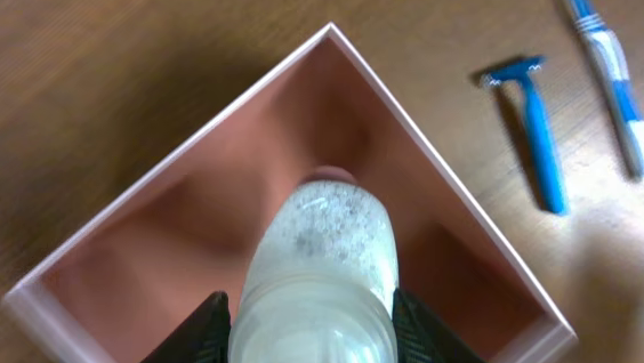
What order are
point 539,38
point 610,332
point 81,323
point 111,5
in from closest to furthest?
point 81,323
point 111,5
point 539,38
point 610,332

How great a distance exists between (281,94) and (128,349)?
0.178 meters

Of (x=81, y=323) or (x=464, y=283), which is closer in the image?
(x=81, y=323)

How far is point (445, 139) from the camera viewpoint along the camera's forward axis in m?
0.270

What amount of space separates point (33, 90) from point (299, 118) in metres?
0.183

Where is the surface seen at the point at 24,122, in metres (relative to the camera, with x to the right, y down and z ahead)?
(-0.204, -0.040, 0.248)

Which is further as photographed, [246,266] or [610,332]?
[610,332]

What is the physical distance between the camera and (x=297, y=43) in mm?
257

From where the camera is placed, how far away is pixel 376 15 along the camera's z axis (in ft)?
0.852

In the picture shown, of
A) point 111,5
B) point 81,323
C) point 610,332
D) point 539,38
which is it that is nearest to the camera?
point 81,323

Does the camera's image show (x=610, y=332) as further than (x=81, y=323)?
Yes

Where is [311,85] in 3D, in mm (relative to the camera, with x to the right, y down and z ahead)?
(-7, -65, 251)

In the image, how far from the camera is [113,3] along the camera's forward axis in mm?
247

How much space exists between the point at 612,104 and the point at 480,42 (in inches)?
4.28

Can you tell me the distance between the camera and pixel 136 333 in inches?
8.56

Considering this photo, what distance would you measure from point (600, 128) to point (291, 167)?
0.232 metres

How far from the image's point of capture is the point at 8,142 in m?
0.249

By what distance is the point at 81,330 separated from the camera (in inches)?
7.09

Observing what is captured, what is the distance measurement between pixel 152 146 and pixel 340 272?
0.698 ft

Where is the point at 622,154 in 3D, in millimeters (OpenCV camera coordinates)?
(227, -20, 280)

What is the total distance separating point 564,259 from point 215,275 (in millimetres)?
263

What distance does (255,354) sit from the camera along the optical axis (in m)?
0.076

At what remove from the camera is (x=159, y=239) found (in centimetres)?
25.7
